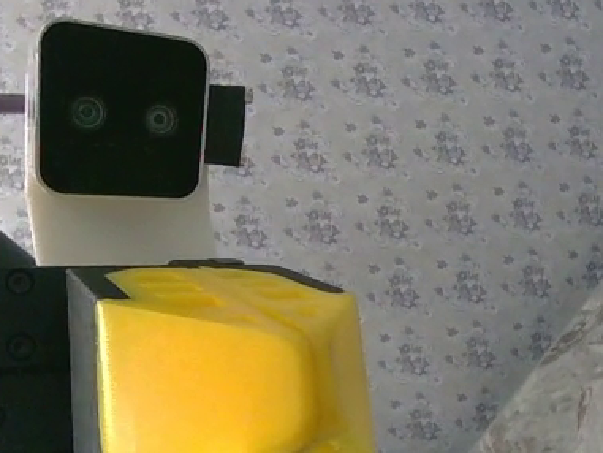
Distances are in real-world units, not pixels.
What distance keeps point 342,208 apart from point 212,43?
0.25 metres

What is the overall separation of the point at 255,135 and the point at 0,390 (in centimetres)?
62.9

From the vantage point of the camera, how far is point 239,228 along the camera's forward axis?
2.457 feet

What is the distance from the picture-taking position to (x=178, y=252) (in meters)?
0.17

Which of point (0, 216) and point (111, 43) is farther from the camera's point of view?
point (0, 216)

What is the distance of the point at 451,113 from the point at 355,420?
2.357 feet

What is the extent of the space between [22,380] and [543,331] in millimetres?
753

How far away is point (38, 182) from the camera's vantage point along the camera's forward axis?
0.16 meters

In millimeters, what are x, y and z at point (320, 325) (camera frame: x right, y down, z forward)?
(3, 16, 96)

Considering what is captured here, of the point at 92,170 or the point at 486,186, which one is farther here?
the point at 486,186

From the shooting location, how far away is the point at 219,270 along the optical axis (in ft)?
0.46

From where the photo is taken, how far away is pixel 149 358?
0.10m

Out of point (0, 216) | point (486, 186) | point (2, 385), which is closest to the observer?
point (2, 385)

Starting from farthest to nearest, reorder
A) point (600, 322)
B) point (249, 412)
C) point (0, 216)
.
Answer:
1. point (0, 216)
2. point (600, 322)
3. point (249, 412)

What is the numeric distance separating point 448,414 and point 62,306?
2.327ft

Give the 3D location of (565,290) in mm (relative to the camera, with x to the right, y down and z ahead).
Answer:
(341, 83, 788)

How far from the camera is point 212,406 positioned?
9.0cm

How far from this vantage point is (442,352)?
2.537 ft

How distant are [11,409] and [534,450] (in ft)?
1.91

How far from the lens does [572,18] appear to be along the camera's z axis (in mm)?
786

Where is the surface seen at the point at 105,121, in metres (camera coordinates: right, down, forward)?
(-0.050, -0.027, 0.160)

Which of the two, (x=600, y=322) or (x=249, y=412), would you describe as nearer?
(x=249, y=412)

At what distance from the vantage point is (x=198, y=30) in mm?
745
